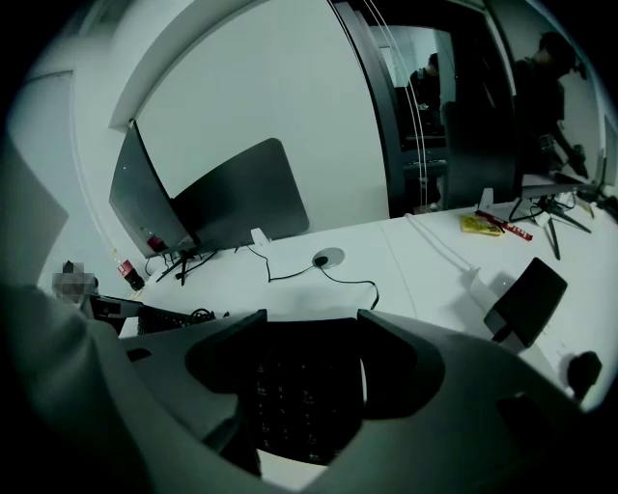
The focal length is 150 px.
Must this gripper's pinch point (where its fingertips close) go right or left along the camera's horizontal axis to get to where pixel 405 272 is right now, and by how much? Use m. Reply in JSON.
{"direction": "right", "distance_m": 0.152}

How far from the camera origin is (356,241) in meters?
0.310

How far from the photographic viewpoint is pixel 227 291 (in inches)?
11.53

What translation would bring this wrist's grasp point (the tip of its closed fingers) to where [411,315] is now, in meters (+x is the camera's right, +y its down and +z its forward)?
(0.129, 0.035, 0.040)

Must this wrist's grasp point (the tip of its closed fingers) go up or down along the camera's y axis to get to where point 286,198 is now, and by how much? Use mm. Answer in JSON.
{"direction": "up", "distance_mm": 160}

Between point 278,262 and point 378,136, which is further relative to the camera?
point 378,136

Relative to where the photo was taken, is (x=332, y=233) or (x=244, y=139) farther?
(x=244, y=139)

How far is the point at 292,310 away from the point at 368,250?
0.177 meters

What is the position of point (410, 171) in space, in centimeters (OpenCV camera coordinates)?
(40.4, -29.1, 49.2)

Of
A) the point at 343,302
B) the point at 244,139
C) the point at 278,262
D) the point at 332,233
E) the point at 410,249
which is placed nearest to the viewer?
the point at 343,302

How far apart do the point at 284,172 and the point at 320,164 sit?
0.216m

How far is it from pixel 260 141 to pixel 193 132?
0.342 meters

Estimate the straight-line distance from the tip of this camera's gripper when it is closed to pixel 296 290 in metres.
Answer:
0.140

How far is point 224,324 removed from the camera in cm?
6.3

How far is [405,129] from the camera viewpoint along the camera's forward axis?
0.424 m

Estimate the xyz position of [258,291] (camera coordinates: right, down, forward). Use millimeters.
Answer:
(-102, 94, 267)

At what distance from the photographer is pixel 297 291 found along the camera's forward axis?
0.240m

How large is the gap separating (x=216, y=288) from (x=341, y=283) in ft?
0.976

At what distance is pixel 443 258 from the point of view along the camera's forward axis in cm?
19.4

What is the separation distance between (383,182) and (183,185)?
35.51 inches

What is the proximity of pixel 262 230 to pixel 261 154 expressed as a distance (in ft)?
0.657

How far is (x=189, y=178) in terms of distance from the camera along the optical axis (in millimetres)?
548

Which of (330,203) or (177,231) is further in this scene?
(330,203)

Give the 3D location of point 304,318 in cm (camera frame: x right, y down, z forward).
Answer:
(-0.9, 10.7, 19.2)

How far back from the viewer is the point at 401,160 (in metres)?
0.475

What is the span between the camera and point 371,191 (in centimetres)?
49.4

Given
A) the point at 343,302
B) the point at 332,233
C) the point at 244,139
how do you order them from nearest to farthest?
the point at 343,302, the point at 332,233, the point at 244,139
